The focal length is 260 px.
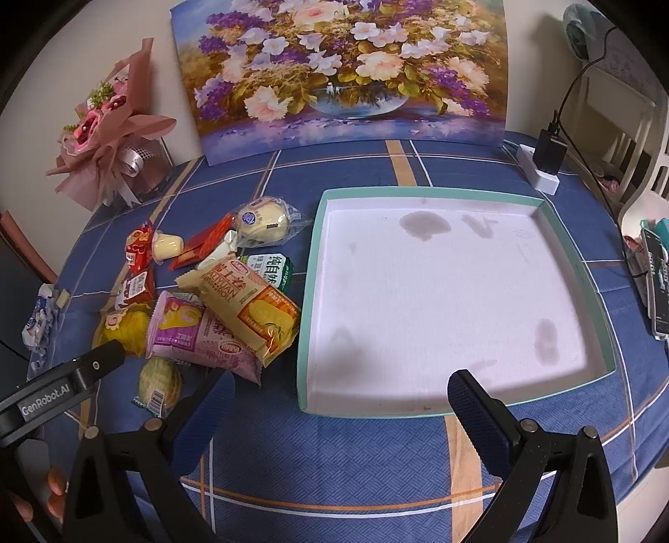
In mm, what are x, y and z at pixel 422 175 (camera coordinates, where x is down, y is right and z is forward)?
(-170, 121, 327)

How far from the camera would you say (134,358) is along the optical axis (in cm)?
22.5

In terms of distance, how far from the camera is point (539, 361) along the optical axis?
0.175 metres

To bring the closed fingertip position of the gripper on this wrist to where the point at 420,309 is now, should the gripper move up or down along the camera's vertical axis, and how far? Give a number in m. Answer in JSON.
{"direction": "up", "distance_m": 0.023}

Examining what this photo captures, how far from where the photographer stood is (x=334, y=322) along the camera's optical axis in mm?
222

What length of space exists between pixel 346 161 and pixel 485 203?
21.9 centimetres

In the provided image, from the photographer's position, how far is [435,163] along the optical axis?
344 mm

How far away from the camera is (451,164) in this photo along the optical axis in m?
0.341

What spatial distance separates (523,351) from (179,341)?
0.289m

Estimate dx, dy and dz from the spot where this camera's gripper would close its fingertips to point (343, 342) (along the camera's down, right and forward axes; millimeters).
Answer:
(4, 3, 82)

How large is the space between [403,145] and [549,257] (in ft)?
0.971

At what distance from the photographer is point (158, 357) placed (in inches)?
7.85

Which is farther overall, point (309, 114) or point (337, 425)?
point (309, 114)

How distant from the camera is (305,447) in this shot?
17.0 cm

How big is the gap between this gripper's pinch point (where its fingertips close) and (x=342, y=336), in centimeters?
8.5

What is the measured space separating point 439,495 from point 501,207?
0.317 m

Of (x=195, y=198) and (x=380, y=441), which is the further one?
(x=195, y=198)

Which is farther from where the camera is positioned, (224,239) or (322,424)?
(224,239)

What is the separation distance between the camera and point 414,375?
190 mm

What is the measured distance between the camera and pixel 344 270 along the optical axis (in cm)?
24.9

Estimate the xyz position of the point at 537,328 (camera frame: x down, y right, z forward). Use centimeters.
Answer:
(3.3, 19.1, 19.1)

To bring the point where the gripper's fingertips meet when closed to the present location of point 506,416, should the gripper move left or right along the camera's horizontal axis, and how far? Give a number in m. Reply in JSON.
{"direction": "right", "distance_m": 0.055}

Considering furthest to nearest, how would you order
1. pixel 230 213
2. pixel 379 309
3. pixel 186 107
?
pixel 186 107 > pixel 230 213 > pixel 379 309

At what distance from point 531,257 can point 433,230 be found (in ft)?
0.409

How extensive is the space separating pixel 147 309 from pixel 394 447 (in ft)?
0.908

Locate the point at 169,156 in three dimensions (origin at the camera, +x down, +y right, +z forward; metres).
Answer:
(-0.324, -0.398, 0.443)

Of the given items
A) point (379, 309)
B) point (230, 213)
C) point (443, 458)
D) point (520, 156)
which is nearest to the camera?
point (443, 458)
